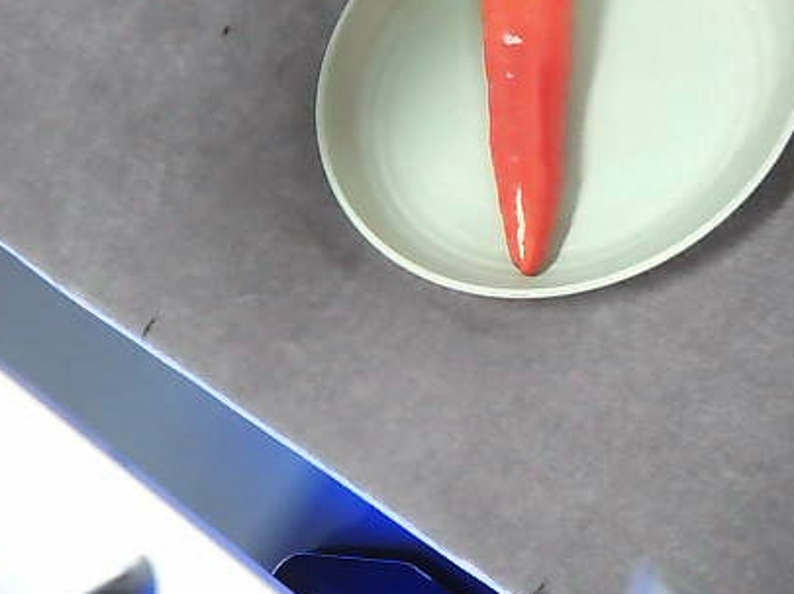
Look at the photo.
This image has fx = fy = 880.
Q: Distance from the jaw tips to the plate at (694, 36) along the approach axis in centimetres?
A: 27.7 centimetres
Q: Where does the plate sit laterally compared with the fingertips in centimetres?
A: right: 12.1 centimetres
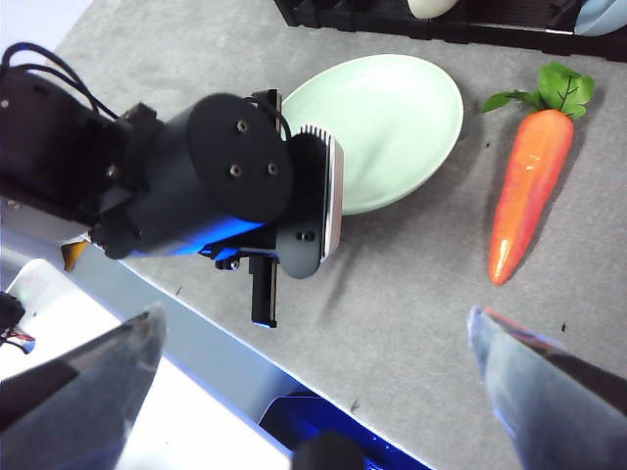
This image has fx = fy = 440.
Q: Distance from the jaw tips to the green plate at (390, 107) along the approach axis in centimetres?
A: 33.6 centimetres
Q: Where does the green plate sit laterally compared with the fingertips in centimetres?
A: right: 6.9 centimetres
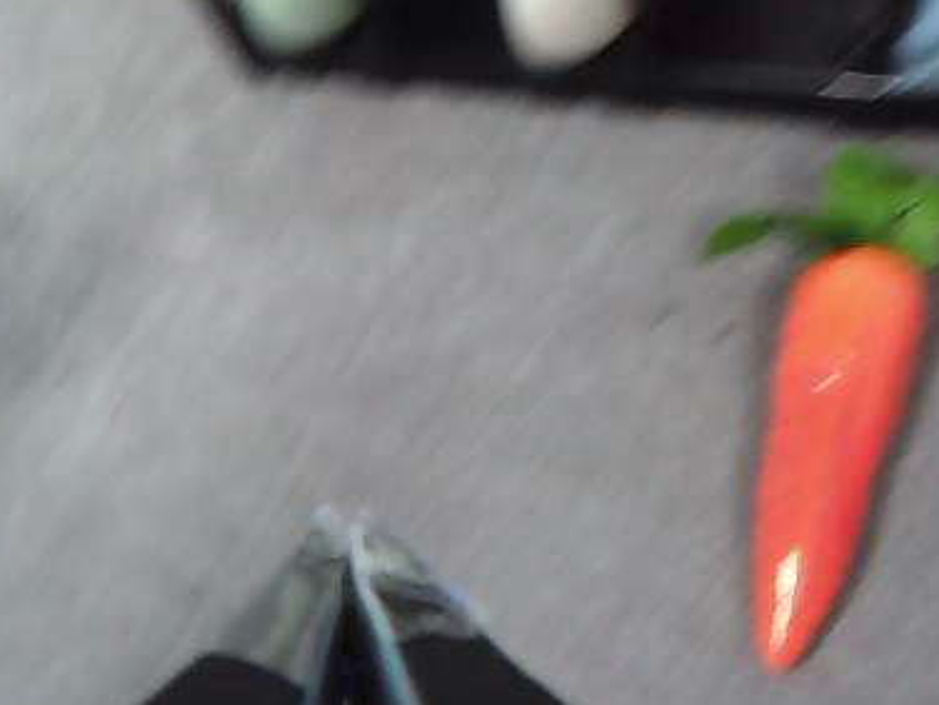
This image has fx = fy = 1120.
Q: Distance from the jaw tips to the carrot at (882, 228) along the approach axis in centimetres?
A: 25.8 centimetres
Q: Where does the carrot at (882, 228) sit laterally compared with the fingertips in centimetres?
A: right: 18.3 centimetres
